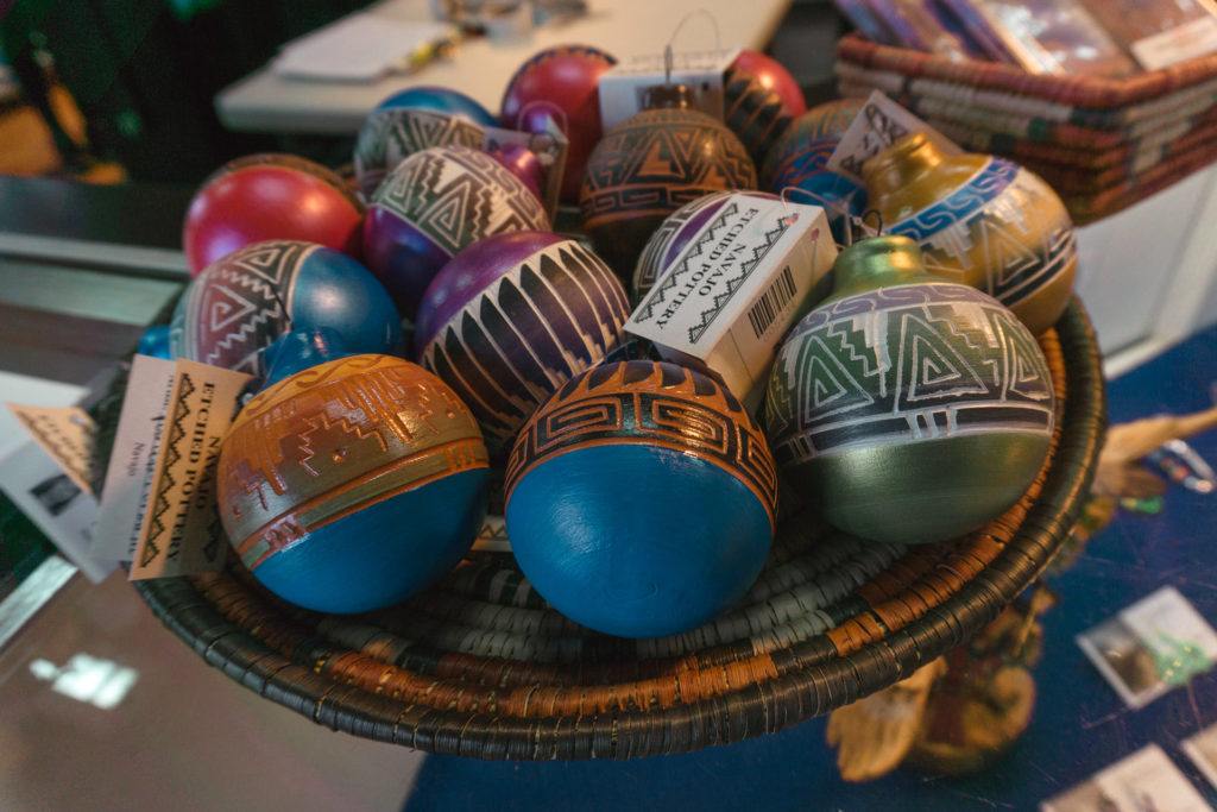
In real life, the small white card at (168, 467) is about 66 mm long.
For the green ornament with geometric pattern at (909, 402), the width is 78 mm.
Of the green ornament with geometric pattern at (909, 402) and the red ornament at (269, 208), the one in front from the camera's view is the green ornament with geometric pattern.
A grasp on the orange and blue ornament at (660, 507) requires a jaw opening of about 71 mm.
